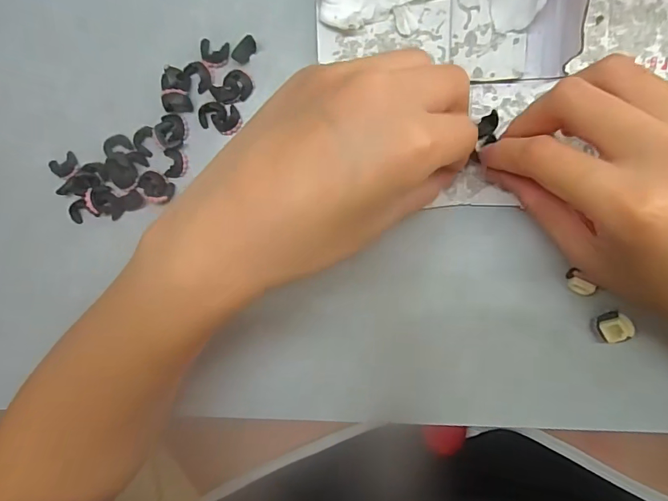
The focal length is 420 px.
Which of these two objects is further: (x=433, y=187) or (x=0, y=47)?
(x=0, y=47)

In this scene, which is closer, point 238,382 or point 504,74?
point 504,74

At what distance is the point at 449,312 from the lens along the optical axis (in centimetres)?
22.6

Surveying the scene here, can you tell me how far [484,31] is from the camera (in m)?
0.21

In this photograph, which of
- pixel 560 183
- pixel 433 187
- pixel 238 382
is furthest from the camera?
pixel 238 382

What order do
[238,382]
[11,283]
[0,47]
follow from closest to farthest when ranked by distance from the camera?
[238,382] < [0,47] < [11,283]

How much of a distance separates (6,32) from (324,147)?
24.5 centimetres

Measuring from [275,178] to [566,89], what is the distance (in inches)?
4.56

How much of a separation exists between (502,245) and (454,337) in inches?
2.22

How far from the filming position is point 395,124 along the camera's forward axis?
5.27 inches

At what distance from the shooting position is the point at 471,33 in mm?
209

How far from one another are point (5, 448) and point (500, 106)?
0.30m

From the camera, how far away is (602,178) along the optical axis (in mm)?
146

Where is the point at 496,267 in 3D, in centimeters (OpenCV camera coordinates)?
(8.9, 0.9, 22.4)

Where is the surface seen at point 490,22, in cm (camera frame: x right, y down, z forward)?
(7.9, -11.4, 20.7)

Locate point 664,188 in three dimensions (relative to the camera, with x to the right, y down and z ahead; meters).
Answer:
(0.111, -0.021, 0.135)

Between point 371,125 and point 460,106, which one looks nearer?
point 371,125

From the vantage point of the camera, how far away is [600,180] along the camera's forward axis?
0.15m

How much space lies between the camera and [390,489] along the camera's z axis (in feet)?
1.20

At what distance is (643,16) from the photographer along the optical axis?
19.8 centimetres

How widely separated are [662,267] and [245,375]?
205 mm

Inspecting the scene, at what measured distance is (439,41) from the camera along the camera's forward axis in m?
0.22
